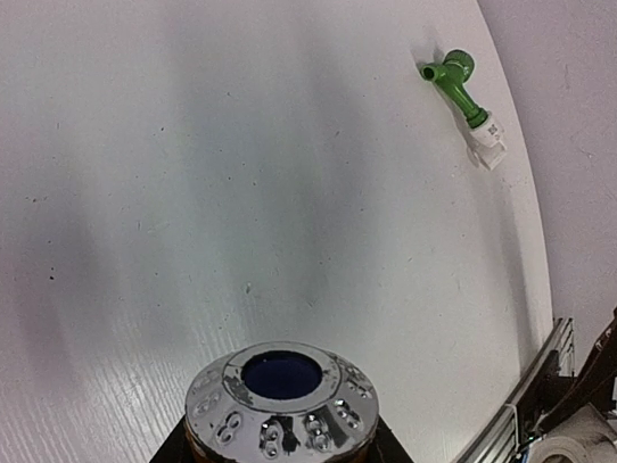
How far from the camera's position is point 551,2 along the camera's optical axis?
20.37 inches

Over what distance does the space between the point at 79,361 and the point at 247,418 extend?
149 mm

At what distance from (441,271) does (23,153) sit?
0.361 m

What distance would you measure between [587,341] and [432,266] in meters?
0.527

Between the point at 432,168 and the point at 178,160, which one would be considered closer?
the point at 178,160

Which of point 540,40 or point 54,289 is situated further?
point 540,40

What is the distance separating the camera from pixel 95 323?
0.174 m

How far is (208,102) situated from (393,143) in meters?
0.182

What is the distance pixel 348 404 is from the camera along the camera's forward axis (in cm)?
7.0

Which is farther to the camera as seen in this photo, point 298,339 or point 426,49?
point 426,49

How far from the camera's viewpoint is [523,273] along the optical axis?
1.734 feet

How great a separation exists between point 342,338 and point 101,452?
181 millimetres

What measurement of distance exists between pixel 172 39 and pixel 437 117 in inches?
11.85

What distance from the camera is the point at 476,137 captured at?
42.7 centimetres

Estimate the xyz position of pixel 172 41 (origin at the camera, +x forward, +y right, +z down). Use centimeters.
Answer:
(21.8, -8.6, -12.2)

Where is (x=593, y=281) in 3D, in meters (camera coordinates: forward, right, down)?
(0.583, 0.530, 0.093)

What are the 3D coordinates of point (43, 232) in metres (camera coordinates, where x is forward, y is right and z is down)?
(0.162, -0.132, 0.001)

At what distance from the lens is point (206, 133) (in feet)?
0.747

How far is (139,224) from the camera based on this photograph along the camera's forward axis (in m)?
0.196

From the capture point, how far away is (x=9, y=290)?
148 mm

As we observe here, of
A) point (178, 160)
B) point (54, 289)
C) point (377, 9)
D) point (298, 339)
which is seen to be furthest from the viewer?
point (377, 9)

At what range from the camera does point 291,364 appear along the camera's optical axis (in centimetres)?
7.9

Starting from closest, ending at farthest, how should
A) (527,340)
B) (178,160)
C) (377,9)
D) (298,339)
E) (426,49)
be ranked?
(178,160) < (298,339) < (377,9) < (426,49) < (527,340)
